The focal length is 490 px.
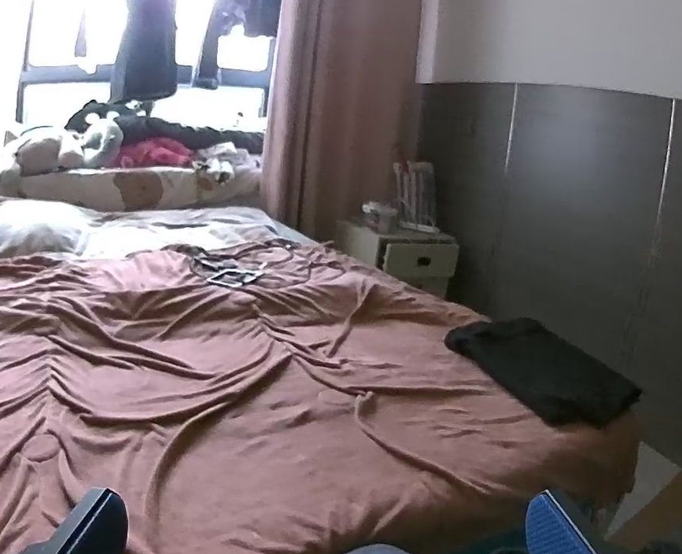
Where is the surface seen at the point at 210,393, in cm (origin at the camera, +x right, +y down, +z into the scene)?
(-16.5, 14.4, 58.0)

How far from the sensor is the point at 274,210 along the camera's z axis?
1.94 m

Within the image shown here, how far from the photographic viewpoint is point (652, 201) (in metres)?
1.31

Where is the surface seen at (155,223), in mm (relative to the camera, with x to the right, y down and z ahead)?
(-617, -191, 1530)

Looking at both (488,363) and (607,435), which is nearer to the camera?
(607,435)

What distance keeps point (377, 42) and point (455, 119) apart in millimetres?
487

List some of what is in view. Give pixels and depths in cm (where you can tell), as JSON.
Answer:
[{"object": "bed", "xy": [176, 401], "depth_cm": 54.7}, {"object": "window", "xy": [69, 0]}]

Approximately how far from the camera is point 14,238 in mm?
1031

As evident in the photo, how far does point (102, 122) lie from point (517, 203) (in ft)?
5.58

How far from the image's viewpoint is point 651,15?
4.024 ft

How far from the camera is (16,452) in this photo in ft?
1.34

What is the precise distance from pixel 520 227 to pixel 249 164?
1.14m

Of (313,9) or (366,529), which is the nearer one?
(366,529)

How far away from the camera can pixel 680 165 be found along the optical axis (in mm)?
1211

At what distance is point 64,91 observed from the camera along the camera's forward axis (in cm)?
207.3

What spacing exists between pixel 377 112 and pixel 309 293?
1376 millimetres

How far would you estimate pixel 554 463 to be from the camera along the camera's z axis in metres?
0.52

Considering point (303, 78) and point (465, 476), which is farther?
point (303, 78)
